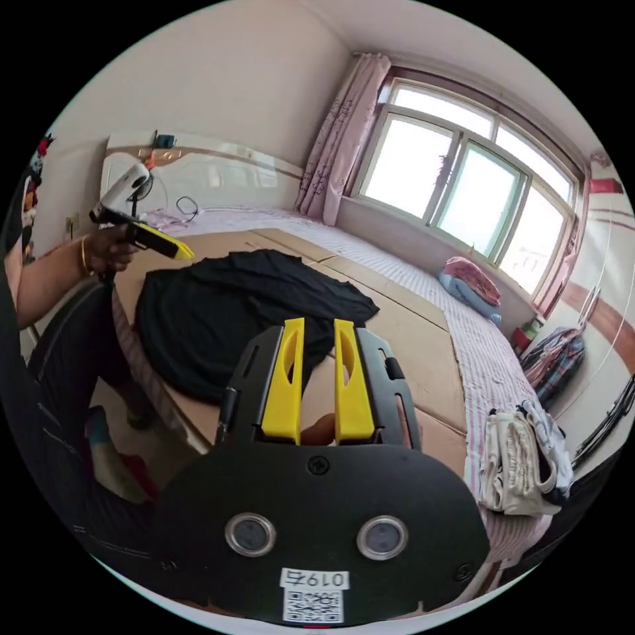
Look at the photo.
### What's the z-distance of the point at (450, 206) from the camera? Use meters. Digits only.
2.011

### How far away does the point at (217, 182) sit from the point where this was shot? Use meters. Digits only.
1.383

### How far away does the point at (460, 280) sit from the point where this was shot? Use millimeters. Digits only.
1630

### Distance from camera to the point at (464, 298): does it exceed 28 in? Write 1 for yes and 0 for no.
1

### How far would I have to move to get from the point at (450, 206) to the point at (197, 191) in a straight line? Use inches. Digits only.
127.5

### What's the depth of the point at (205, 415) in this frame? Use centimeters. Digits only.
24.7

